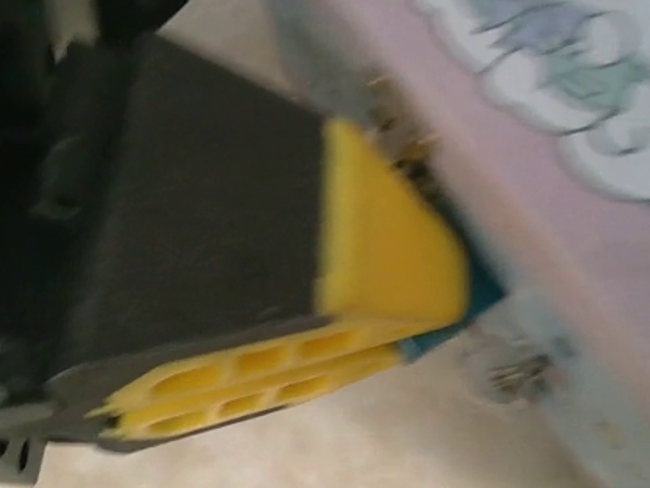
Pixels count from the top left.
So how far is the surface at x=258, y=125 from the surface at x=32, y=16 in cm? Approximately 3.7 centimeters.
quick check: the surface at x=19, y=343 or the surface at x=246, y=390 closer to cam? That would be the surface at x=19, y=343.
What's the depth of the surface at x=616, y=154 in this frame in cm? Roughly 8.9 centimeters.
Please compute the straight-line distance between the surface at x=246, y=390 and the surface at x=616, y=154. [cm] Around 6.8 centimeters.
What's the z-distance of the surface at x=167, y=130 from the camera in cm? Roughly 9.1 centimeters from the viewpoint.
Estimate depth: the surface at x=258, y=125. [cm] It's 9.5 centimeters away.
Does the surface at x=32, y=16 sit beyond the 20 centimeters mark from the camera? no
